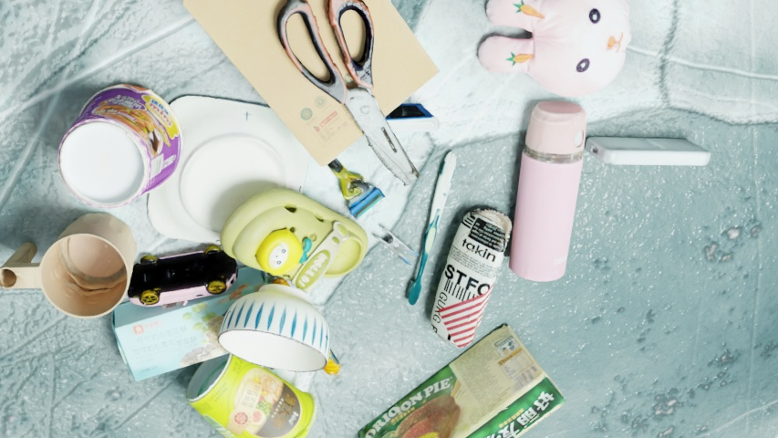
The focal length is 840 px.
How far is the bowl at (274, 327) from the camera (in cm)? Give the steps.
Opposite edges: (219, 330), (329, 330)
True size ≈ 11.5 cm
Size in pixels = 329 - 219 = 110 px
Distance = focal length * true size / size in pixels = 840 * 11.5 / 110 = 87.8 cm
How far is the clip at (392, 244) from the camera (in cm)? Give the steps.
Opposite edges: (375, 229), (416, 261)
True size ≈ 6.0 cm
Size in pixels = sqrt((416 - 375)^2 + (261 - 229)^2) = 52 px
Distance = focal length * true size / size in pixels = 840 * 6.0 / 52 = 96.9 cm
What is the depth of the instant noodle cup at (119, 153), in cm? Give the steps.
Opposite edges: (119, 83), (119, 206)
True size ≈ 11.6 cm
Size in pixels = 206 - 83 = 123 px
Distance = focal length * true size / size in pixels = 840 * 11.6 / 123 = 79.2 cm
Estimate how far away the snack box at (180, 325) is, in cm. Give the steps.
Opposite edges: (112, 326), (265, 280)
True size ≈ 17.8 cm
Size in pixels = sqrt((265 - 112)^2 + (326 - 280)^2) = 160 px
Distance = focal length * true size / size in pixels = 840 * 17.8 / 160 = 93.5 cm
